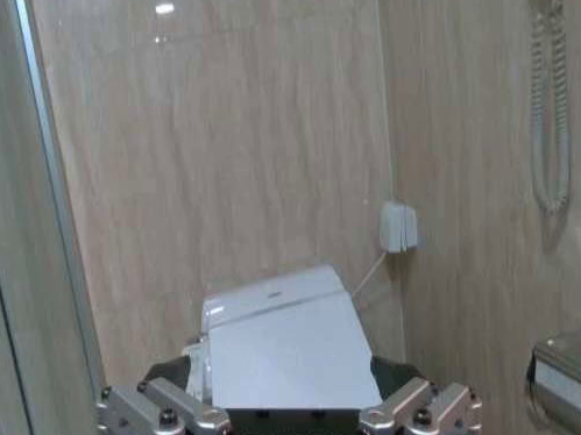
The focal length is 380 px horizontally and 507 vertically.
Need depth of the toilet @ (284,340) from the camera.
88.3 centimetres
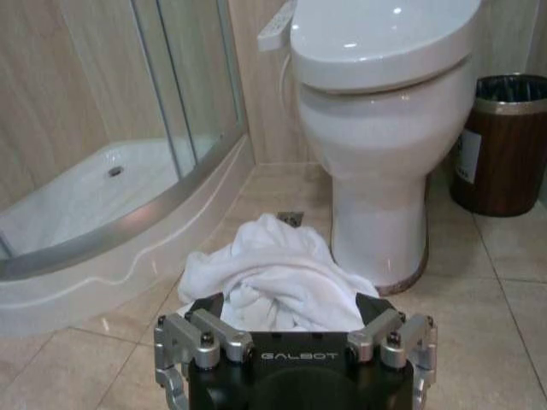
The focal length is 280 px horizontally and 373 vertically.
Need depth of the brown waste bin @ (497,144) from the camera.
75.5 centimetres
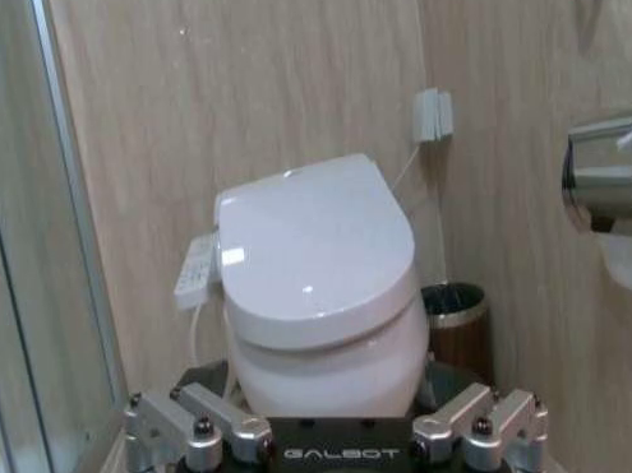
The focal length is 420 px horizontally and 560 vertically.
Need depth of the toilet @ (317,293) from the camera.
61.9 centimetres
